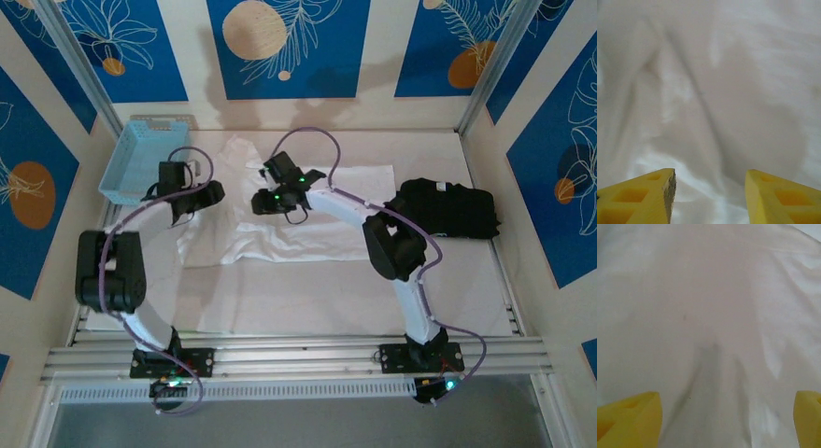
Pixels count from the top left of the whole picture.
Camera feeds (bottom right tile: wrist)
Distance between end-effector fingertips and the white t-shirt @ 730,299, in cm? Roughly is fine. Number only. 11
